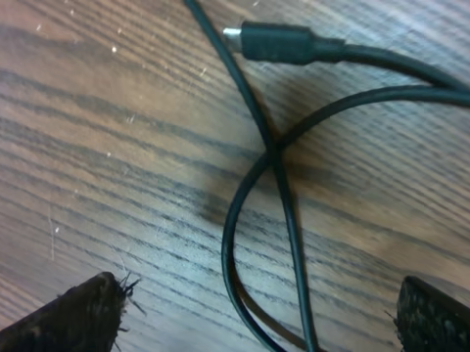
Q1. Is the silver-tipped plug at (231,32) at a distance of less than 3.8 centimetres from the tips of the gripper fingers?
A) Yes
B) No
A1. B) No

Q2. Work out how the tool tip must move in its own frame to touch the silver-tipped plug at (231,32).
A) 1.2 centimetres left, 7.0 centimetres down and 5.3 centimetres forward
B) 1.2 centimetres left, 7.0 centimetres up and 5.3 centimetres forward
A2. B) 1.2 centimetres left, 7.0 centimetres up and 5.3 centimetres forward

